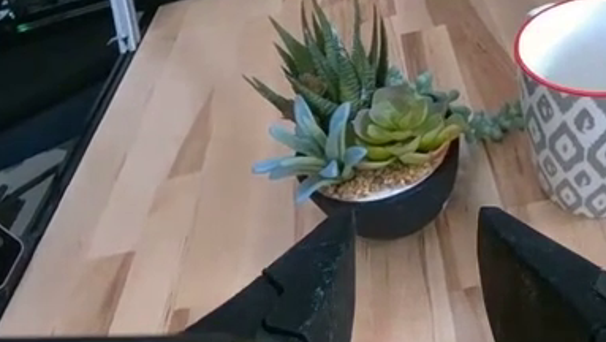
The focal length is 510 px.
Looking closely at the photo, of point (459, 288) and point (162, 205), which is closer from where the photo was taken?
point (459, 288)

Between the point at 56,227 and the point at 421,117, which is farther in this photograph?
the point at 56,227

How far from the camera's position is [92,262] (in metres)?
0.408

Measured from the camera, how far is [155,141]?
493 millimetres

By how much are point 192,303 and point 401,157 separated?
17.3 centimetres

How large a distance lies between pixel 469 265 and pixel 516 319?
0.226m

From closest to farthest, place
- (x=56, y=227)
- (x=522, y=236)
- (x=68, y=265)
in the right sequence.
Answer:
(x=522, y=236) < (x=68, y=265) < (x=56, y=227)

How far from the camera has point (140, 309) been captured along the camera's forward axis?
0.361 meters

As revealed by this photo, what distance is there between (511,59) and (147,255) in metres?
0.324

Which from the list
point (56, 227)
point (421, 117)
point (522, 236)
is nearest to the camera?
point (522, 236)

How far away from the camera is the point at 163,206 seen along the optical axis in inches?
16.70

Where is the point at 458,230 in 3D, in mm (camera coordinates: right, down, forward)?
(97, 37, 314)

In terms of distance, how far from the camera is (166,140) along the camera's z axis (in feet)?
1.605

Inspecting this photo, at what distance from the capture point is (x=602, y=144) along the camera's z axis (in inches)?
9.14

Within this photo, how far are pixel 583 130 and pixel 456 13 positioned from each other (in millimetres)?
284

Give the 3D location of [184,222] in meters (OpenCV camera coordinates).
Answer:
(-0.088, 0.038, 0.405)

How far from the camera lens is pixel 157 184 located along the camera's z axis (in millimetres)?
447

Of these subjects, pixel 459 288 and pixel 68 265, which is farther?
pixel 68 265

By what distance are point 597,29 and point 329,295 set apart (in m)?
0.266

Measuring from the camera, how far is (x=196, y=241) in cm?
38.6

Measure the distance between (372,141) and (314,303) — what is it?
0.726 ft

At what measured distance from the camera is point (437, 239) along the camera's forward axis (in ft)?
1.033

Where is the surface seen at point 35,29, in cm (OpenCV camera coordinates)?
(-37.4, -20.1, 76.5)
